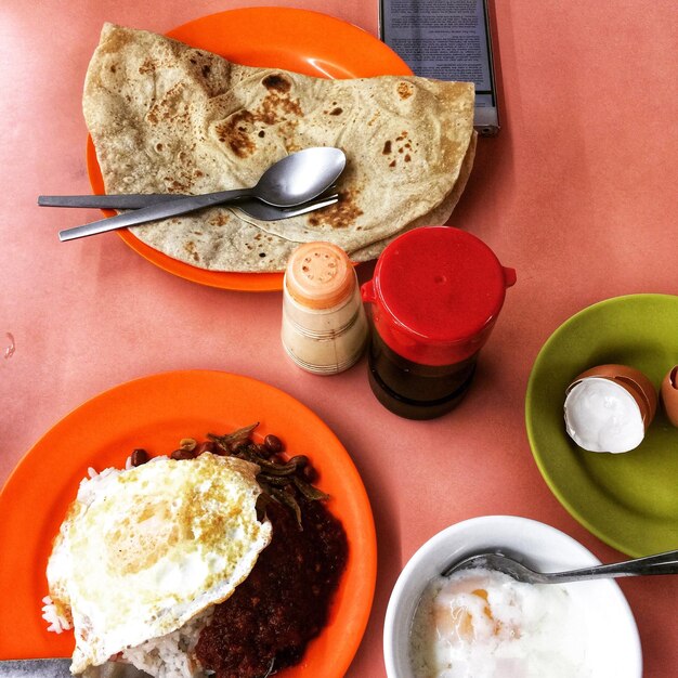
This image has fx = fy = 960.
Query: Which one's nearer, the orange plate with flatbread at pixel (269, 50) or the white ceramic bowl?
Result: white ceramic bowl
Query: From the camera, how far is the fried egg at pixel (153, 549)? [metres]
Result: 0.514
Query: Please report the distance between the lens and the roti canai flatbread at pixel (262, 125). [metres]
Result: 0.640
Query: Estimate the camera's range to pixel (376, 481). [metres]
Result: 0.568
Query: Camera distance of pixel (41, 401)? [metres]
Result: 0.594
